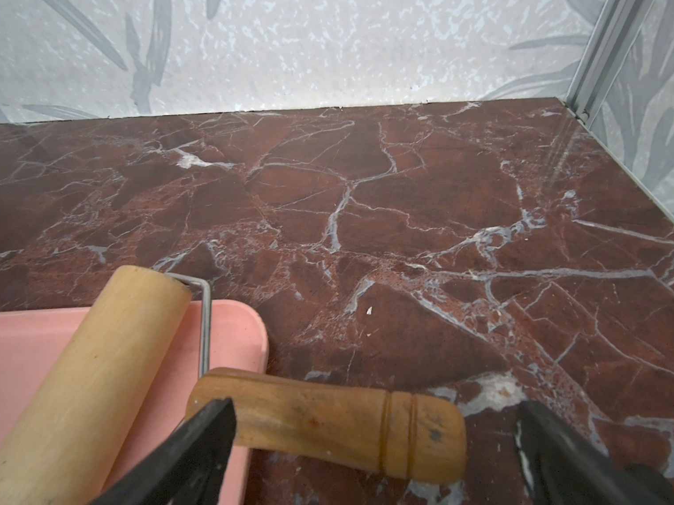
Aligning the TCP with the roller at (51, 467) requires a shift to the left.
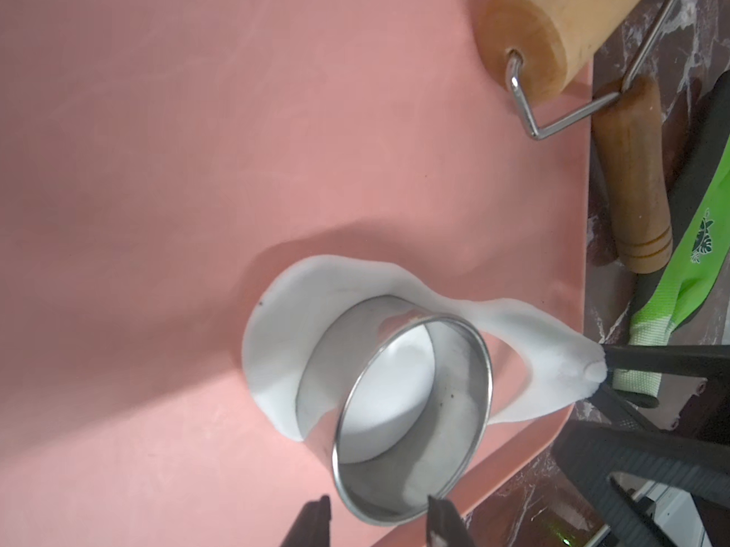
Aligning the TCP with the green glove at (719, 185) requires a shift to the right.
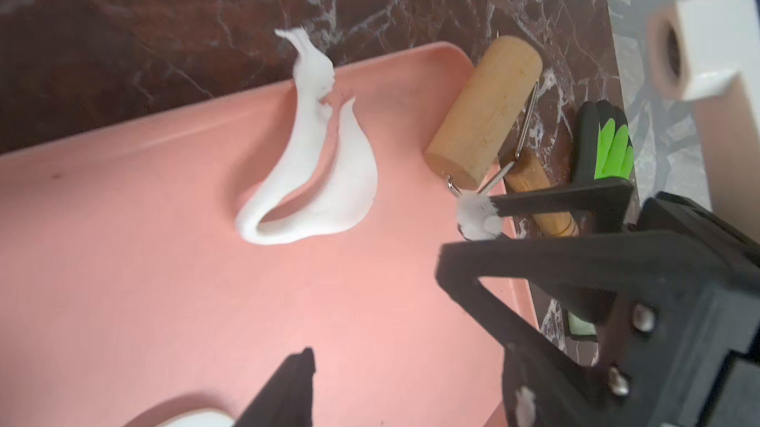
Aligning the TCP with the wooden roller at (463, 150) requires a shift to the right.
